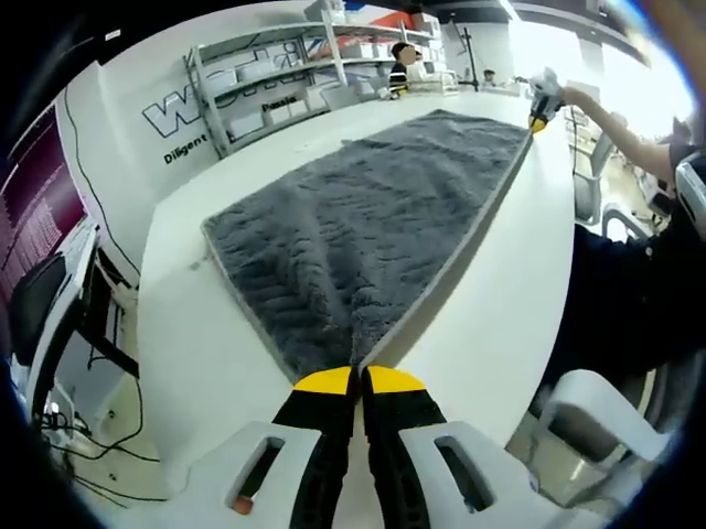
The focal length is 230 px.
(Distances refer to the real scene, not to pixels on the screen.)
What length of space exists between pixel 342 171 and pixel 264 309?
233 mm

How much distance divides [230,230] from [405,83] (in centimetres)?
157.5

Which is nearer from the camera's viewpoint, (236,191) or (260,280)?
(260,280)

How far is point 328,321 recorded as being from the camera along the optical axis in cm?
14.8

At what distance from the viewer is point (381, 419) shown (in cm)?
7.0

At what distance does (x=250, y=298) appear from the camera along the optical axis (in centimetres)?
18.1

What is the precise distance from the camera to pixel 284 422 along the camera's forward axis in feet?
0.222

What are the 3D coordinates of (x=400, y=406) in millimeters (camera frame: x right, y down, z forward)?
(16, 53, 76)

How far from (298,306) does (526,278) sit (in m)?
0.175

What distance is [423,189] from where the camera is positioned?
0.818 feet

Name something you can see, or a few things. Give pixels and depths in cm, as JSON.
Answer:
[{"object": "grey towel", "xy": [375, 209], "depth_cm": 23.3}, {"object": "white table", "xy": [199, 331], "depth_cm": 17.3}]

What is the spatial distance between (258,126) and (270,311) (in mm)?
2588

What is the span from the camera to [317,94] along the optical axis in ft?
7.255

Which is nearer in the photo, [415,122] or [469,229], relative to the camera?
[469,229]

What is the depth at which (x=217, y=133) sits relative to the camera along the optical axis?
1.859m

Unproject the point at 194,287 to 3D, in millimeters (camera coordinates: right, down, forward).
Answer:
(-187, 26, 222)

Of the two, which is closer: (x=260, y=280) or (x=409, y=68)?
(x=260, y=280)

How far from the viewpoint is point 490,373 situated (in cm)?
10.8
